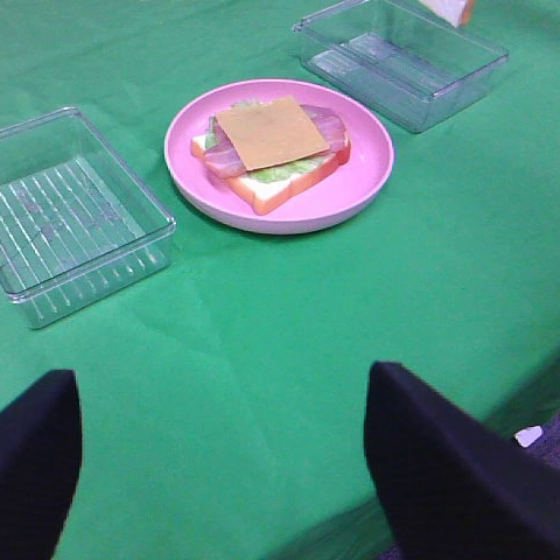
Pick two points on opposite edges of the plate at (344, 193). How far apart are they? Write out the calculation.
Physical size ≈ 20.8 cm
Edge pixels: (165, 156), (393, 156)
Apparent size = 393 − 165 = 228 px
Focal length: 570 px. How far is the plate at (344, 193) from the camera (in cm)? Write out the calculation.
Distance from the camera = focal length × physical size / apparent size = 570 × 20.8 / 228 = 52.0 cm
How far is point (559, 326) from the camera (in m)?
0.438
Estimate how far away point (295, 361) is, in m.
0.416
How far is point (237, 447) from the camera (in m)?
0.373
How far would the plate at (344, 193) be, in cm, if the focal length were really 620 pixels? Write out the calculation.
Distance from the camera = focal length × physical size / apparent size = 620 × 20.8 / 228 = 56.6 cm
